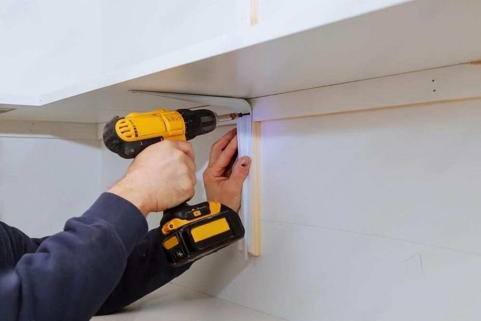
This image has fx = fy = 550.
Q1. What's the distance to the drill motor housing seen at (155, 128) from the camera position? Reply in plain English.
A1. Its depth is about 782mm.

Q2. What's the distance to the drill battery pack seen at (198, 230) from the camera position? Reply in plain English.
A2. Its depth is about 803mm.

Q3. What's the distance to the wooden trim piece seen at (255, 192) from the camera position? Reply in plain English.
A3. Its depth is about 911mm.

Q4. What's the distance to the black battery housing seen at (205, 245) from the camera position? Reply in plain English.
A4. Its depth is about 802mm.

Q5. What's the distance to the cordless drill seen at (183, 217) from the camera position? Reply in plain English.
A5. Its depth is about 806mm.

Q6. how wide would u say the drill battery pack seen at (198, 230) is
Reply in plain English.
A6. About 75mm.

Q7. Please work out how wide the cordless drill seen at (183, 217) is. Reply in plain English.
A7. 184mm, roughly.

